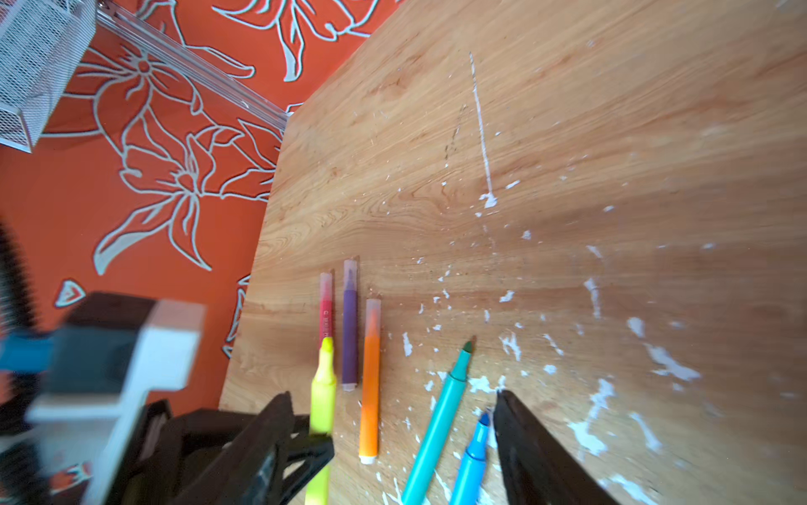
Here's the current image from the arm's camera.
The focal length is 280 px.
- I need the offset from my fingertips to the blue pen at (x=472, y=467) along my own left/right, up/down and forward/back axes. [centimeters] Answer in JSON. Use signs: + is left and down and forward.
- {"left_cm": -4.9, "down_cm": 11.3, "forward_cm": 4.2}
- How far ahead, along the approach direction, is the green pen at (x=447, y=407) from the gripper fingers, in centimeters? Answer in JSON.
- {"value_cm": 7.4}
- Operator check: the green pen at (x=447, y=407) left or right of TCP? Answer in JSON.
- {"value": "right"}
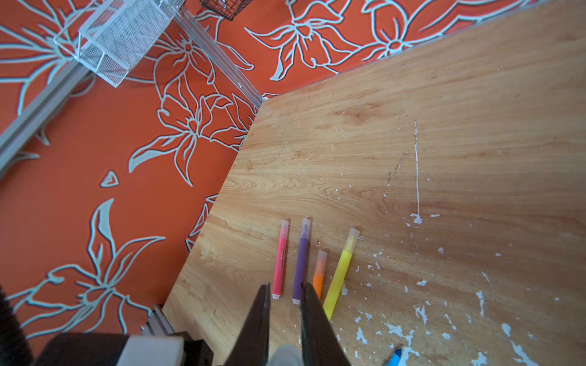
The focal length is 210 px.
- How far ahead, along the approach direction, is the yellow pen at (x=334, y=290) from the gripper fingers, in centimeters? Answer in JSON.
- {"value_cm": 14.1}
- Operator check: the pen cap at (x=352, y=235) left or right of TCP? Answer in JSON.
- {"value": "right"}
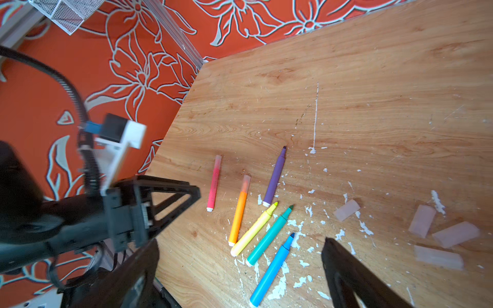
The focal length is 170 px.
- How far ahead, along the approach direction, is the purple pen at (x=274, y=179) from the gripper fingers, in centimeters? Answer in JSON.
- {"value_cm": 22.4}
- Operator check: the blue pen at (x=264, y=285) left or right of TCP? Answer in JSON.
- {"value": "right"}
